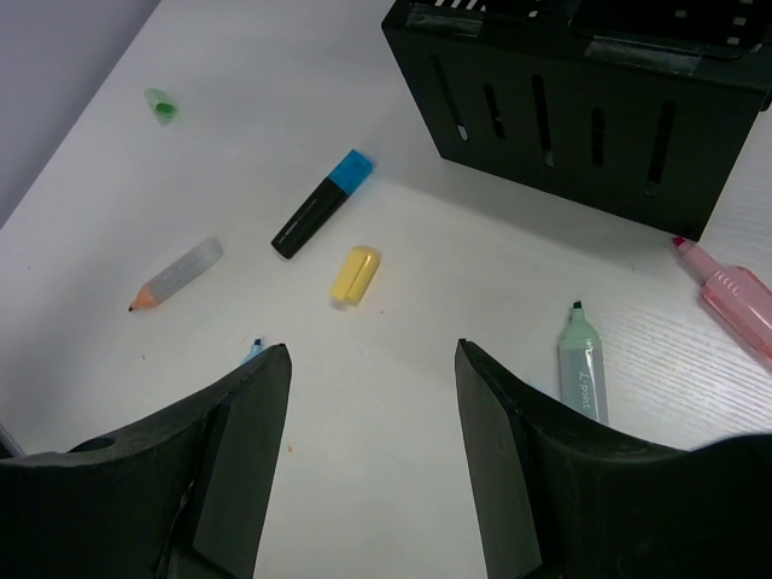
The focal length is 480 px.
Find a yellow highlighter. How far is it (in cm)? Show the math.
Pixel: (355, 275)
Endpoints: (341, 303), (369, 247)
Span in pixels = √((369 − 341)² + (303 − 247)²) = 63 px
Actual span ≈ 4.7 cm
Depth = focal length × actual span ÷ span in pixels = 480 × 4.7 ÷ 63 = 35.8 cm
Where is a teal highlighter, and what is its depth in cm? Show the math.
Pixel: (583, 375)
Endpoints: (558, 365), (602, 362)
Span in pixels = √((602 − 558)² + (365 − 362)²) = 44 px
Actual span ≈ 2.5 cm
Depth = focal length × actual span ÷ span in pixels = 480 × 2.5 ÷ 44 = 27.3 cm
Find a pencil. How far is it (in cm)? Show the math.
Pixel: (179, 273)
Endpoints: (128, 310), (221, 243)
Span in pixels = √((221 − 128)² + (310 − 243)²) = 115 px
Actual span ≈ 10.6 cm
Depth = focal length × actual span ÷ span in pixels = 480 × 10.6 ÷ 115 = 44.2 cm
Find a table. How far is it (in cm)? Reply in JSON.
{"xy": [422, 484], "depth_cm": 29.3}
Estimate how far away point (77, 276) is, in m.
0.49
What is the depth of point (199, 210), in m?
0.46
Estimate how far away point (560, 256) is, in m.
0.31
